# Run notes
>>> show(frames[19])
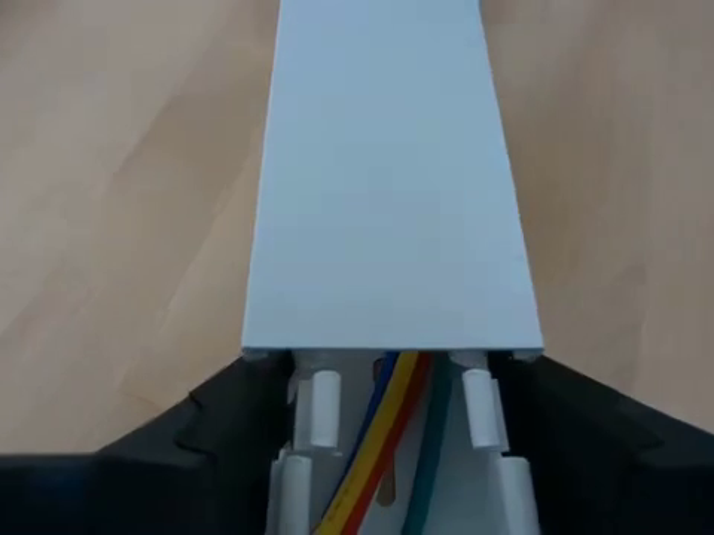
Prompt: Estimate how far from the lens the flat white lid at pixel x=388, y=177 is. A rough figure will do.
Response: It's roughly 91mm from the lens.

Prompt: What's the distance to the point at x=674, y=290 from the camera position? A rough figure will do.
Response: Roughly 135mm.

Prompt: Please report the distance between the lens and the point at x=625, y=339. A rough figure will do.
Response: It's 129mm away.

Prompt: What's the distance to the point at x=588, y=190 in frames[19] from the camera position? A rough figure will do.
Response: Its depth is about 152mm.

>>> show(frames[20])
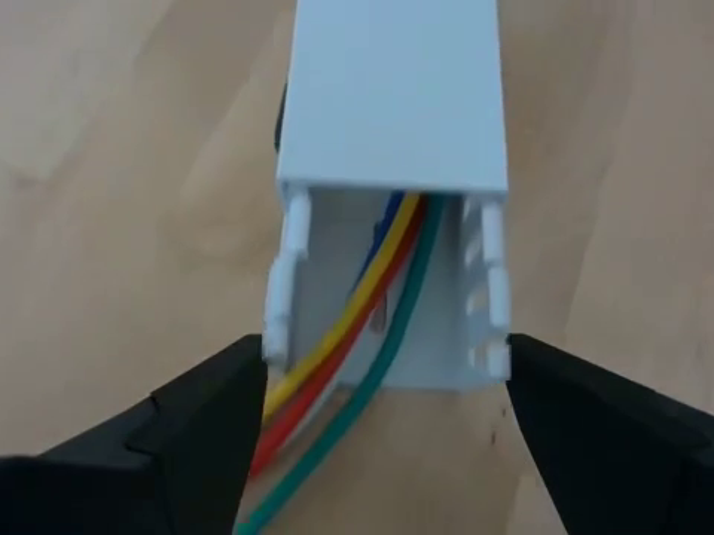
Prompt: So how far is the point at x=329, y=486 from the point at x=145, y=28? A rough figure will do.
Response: Around 174mm, point to point.

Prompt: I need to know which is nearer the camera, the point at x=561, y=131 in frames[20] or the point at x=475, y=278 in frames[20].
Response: Looks like the point at x=475, y=278 in frames[20].

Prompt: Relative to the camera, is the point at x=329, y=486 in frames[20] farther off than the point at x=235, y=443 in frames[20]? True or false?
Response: true

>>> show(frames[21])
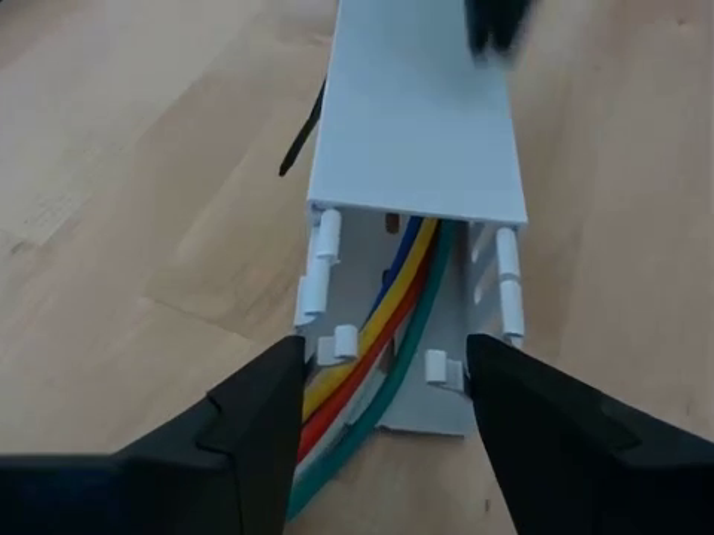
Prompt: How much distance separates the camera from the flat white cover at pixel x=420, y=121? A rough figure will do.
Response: 120mm from the camera.

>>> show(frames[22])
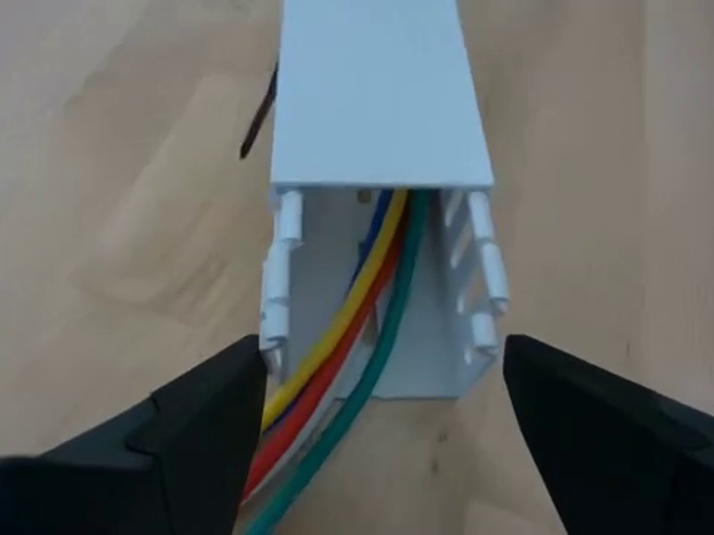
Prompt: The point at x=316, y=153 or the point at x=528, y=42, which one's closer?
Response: It's the point at x=316, y=153.

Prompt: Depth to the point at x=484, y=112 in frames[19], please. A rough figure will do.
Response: 99mm or so.

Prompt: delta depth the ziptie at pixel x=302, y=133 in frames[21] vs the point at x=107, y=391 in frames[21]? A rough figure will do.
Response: 58mm behind.

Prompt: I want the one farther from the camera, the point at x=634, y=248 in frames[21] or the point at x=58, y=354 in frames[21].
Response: That would be the point at x=634, y=248 in frames[21].

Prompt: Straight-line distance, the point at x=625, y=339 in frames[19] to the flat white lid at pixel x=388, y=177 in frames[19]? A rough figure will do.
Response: approx 84mm

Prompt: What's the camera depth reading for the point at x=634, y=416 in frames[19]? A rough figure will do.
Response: 69mm or so.

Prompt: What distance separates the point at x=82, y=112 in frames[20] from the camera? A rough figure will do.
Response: 168mm.

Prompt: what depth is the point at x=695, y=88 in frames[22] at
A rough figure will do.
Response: The depth is 202mm.

